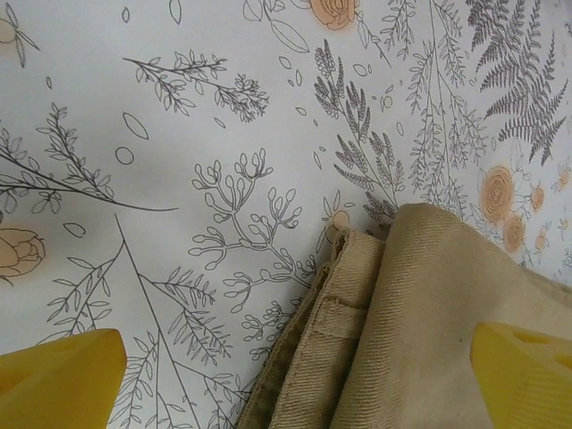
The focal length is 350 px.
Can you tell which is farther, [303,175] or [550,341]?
[303,175]

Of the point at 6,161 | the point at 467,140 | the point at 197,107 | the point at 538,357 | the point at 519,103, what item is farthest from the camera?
the point at 519,103

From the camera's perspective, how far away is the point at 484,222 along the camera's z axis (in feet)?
0.78

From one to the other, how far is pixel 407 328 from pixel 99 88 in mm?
147

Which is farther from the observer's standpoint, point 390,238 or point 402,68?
point 402,68

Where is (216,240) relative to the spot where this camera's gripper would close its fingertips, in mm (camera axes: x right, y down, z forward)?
(-32, -24, 50)

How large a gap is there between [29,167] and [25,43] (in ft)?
0.12

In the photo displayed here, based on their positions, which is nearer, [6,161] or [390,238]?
[6,161]

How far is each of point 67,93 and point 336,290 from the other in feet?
0.41

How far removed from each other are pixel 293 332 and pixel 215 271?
49mm

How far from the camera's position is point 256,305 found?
0.515 feet

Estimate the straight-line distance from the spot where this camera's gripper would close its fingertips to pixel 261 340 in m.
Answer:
0.07

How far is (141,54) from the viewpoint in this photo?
0.398ft

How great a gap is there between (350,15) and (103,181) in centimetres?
13.2

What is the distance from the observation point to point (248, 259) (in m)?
0.15

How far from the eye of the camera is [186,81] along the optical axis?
0.13 metres

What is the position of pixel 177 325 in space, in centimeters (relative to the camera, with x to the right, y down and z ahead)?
(-4.5, 4.5, 14.0)

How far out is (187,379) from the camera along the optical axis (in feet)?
0.47

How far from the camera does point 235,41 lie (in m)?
0.14

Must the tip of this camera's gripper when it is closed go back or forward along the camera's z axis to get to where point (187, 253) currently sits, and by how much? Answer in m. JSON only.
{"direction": "forward", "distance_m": 0.045}

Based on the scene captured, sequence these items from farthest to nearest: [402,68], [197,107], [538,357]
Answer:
[402,68]
[197,107]
[538,357]

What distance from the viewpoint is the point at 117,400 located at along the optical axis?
13.2 cm

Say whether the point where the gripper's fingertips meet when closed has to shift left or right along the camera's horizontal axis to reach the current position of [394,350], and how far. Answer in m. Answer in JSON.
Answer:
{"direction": "right", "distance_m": 0.041}

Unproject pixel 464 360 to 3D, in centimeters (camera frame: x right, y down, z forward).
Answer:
(9.0, 7.4, 17.6)

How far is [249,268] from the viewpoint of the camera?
6.03 inches

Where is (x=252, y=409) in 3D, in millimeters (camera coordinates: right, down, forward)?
(-17, 89, 158)

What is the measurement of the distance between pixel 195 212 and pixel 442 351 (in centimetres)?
13.1
